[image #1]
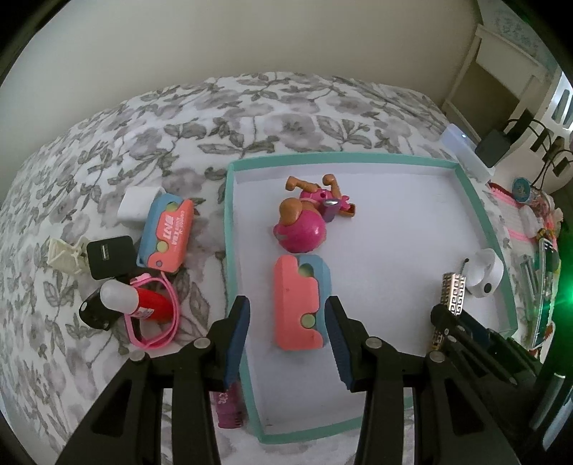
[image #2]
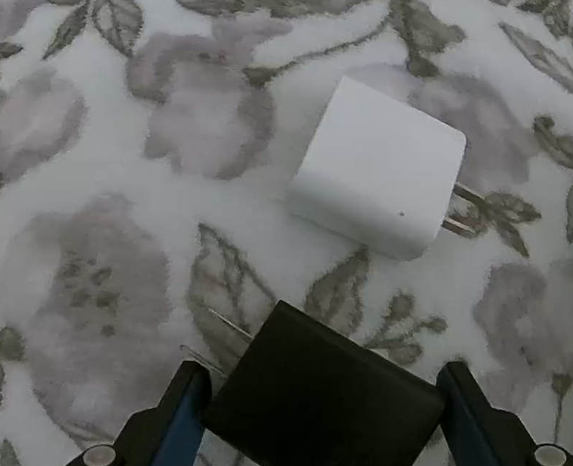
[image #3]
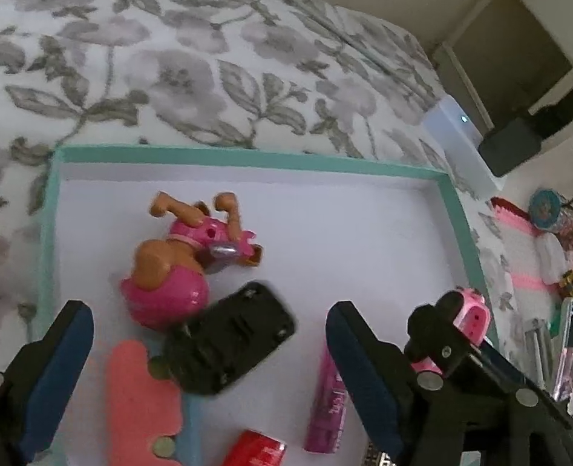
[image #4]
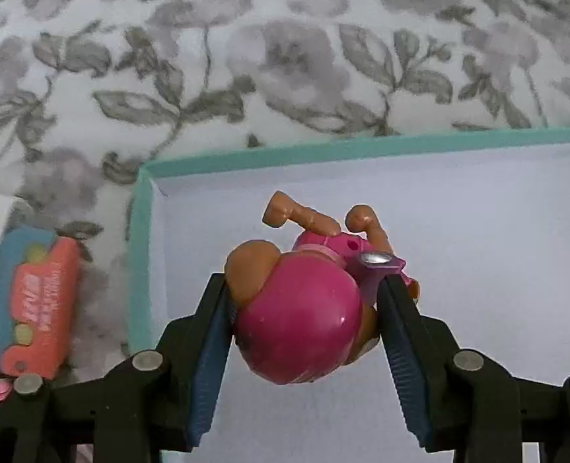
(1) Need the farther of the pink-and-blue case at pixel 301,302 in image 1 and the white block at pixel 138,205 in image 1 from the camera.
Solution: The white block
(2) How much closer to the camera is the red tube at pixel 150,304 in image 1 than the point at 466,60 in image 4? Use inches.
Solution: 3.9in
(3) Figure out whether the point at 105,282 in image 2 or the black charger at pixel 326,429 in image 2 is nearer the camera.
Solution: The black charger at pixel 326,429 in image 2
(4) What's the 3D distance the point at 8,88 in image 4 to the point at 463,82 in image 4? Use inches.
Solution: 12.2in
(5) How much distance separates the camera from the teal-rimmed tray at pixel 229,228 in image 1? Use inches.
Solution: 6.5in
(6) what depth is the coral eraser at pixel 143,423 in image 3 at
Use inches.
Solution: 5.4in
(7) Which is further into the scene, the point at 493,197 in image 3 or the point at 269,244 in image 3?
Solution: The point at 493,197 in image 3
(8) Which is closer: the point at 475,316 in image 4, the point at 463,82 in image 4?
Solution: The point at 475,316 in image 4
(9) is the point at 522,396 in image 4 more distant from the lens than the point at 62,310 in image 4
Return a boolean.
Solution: False
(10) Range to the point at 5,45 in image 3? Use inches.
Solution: 7.3in
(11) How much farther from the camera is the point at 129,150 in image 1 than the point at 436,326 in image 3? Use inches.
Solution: 3.0in
